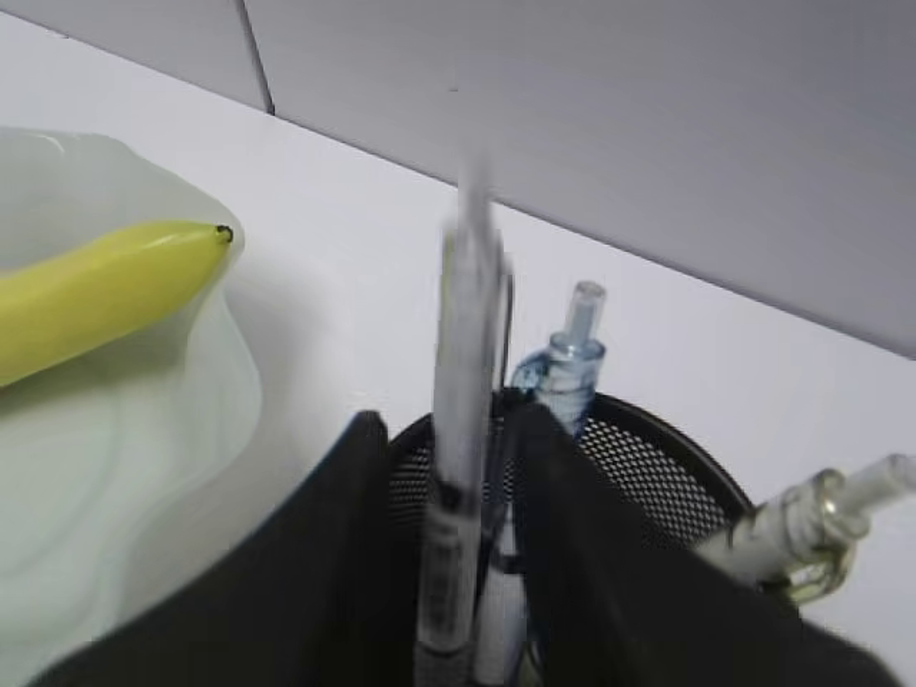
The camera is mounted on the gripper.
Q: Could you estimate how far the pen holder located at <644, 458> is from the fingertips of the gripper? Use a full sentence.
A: The Euclidean distance from the gripper fingertips to the pen holder located at <644, 458> is 0.039 m.
